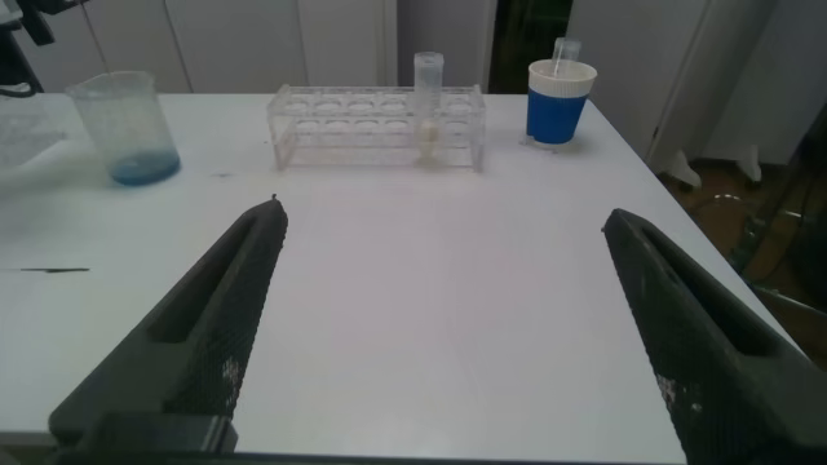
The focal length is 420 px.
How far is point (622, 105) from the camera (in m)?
1.54
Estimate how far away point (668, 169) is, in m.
1.70
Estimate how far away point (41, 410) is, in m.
0.26
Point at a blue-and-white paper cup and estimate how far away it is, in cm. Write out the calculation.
Location: (558, 94)
Endpoints: (529, 102), (583, 104)
Span in the image = √((583 − 529)² + (104 − 102)²) = 54 px
Actual span ≈ 6.2 cm
Depth = focal length × actual span ÷ span in the image = 420 × 6.2 ÷ 54 = 48.2 cm
